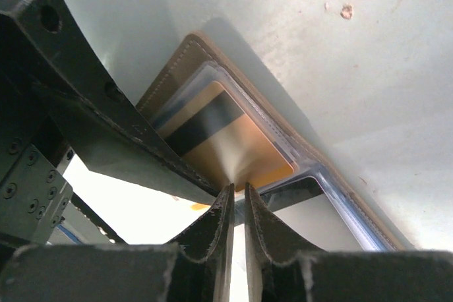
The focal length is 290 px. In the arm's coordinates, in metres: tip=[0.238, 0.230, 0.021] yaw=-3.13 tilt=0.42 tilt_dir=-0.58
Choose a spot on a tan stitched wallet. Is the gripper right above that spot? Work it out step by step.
Tan stitched wallet: pixel (173, 66)
Where the gripper would land: (246, 176)
Gap right in the image ≈ -0.029 m
Gap up in the image ≈ 0.062 m
Image right, in the arm's axes = (cos(yaw), sin(yaw)) = (cos(-3.13), sin(-3.13)) = (-1.000, -0.012)
Image up, in the arm's axes = (-sin(yaw), cos(yaw)) = (0.012, -1.000)
Move = gap right * image right + gap up * image up = -0.029 * (-1.000, -0.012) + 0.062 * (0.012, -1.000) = (0.030, -0.062) m
New position = tip + move = (0.238, 0.230) + (0.030, -0.062) = (0.268, 0.168) m
Distance to move = sqrt(0.030^2 + (-0.062)^2) = 0.069 m
Lined up (within 0.02 m)? 0.069 >= 0.02, so no
